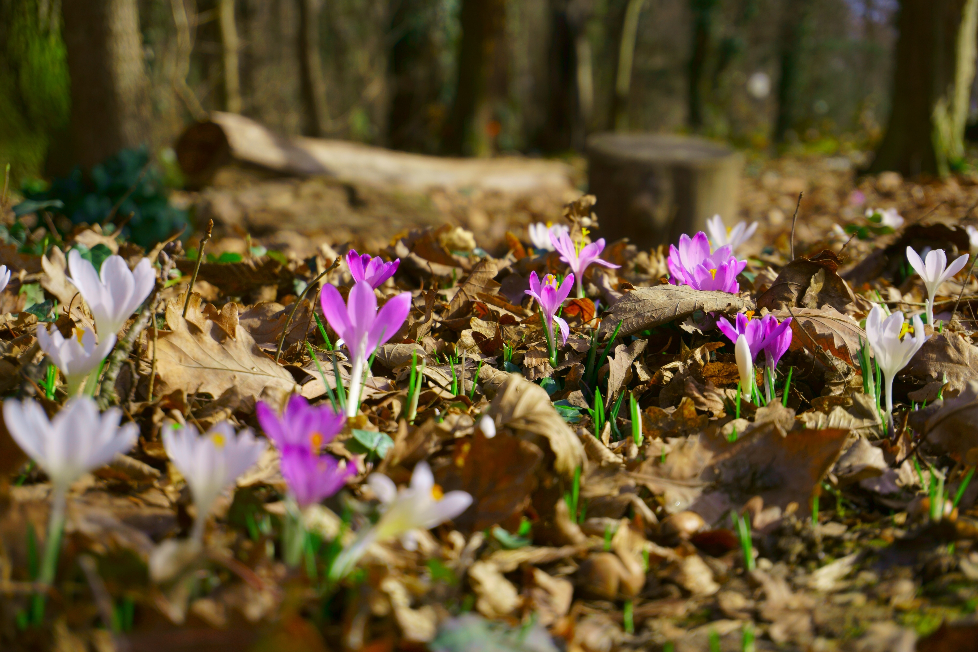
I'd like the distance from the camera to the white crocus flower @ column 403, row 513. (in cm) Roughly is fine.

The white crocus flower @ column 403, row 513 sits about 54 cm away.

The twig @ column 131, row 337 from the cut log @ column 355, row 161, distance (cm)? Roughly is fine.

About 233 cm apart.

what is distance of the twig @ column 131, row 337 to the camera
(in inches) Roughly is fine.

That's 25 in.

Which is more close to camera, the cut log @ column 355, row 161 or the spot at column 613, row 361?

The spot at column 613, row 361 sits closer.

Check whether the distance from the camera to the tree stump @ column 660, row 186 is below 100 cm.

No

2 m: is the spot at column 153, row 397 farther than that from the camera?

No

